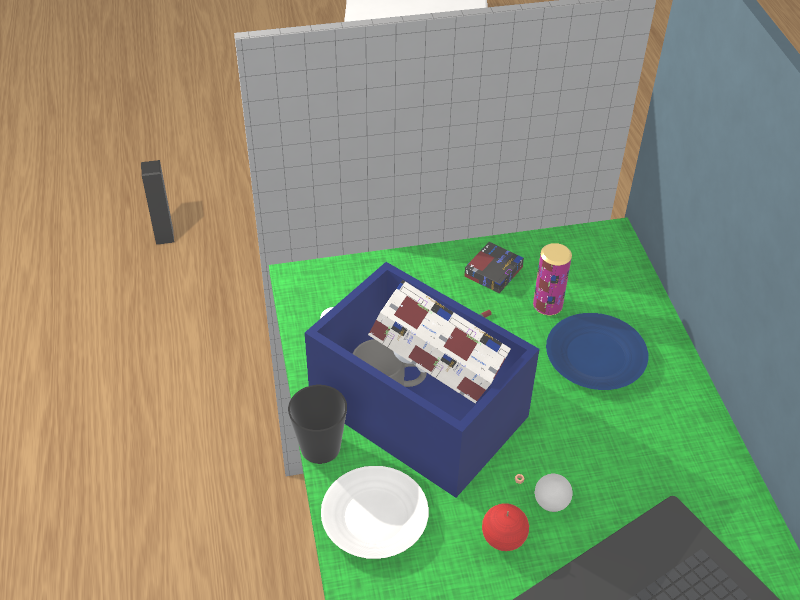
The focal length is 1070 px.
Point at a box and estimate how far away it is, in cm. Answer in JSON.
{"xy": [439, 341], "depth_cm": 158.6}
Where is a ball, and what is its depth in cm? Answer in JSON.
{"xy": [553, 492], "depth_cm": 159.3}
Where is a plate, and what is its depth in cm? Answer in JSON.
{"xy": [374, 512], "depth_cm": 162.1}
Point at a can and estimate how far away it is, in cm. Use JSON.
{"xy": [552, 278], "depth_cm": 183.7}
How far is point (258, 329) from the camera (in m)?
3.01
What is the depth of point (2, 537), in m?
2.55
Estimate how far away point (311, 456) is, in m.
1.67
